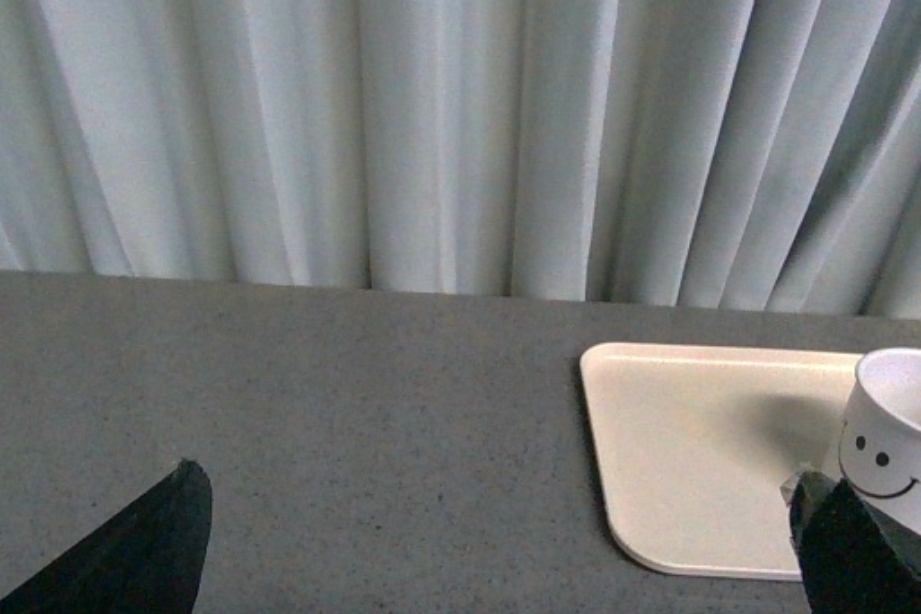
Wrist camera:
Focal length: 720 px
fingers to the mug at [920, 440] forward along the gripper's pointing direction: 7.7 in
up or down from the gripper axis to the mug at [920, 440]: down
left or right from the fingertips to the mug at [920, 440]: right
